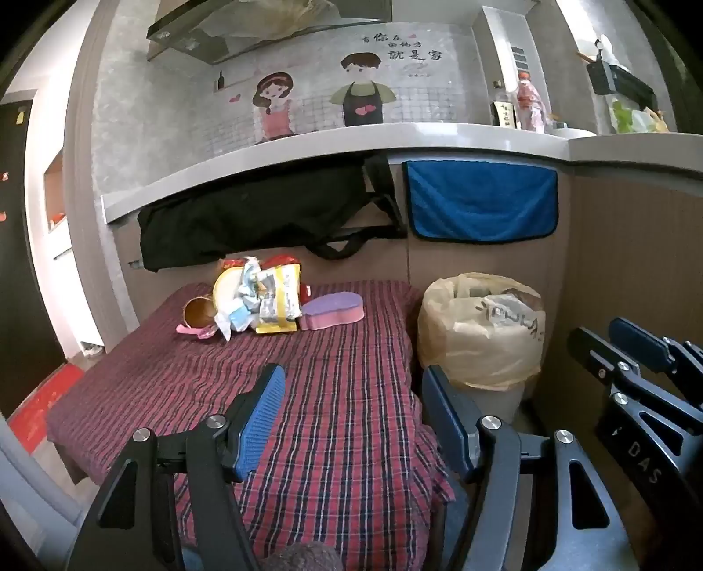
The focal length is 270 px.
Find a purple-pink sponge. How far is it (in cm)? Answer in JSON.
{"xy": [334, 311], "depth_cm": 42.3}
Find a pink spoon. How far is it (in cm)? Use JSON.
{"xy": [193, 330], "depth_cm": 41.5}
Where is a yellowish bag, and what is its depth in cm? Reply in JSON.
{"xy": [479, 334], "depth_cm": 35.6}
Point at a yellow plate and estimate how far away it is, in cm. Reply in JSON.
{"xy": [224, 288], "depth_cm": 41.1}
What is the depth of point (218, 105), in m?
0.94
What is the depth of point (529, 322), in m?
0.35
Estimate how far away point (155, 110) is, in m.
0.71
